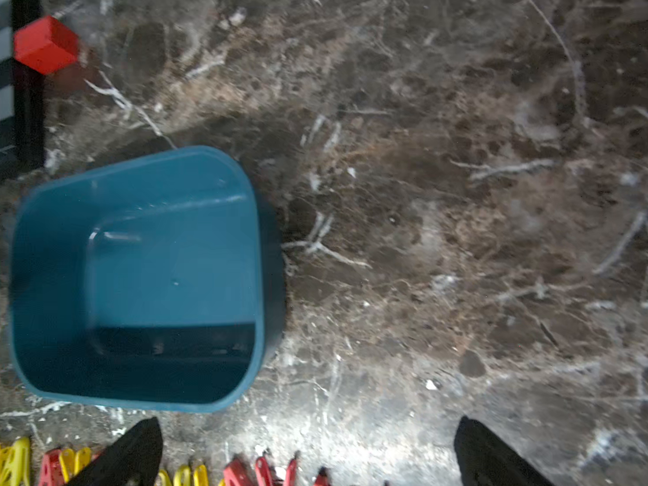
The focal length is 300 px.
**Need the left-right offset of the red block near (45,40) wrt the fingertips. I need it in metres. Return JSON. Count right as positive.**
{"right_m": -0.28}

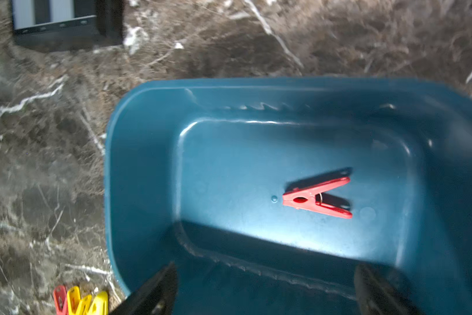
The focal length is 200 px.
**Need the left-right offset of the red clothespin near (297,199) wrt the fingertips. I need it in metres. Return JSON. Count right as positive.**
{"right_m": 0.03}

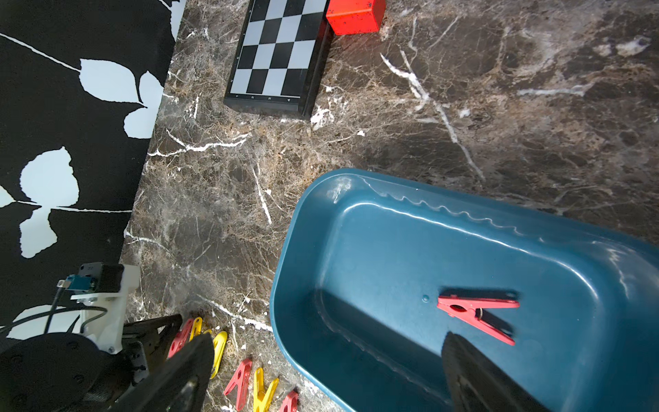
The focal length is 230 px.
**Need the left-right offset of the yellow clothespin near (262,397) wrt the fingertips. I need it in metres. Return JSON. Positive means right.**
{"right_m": -0.08}

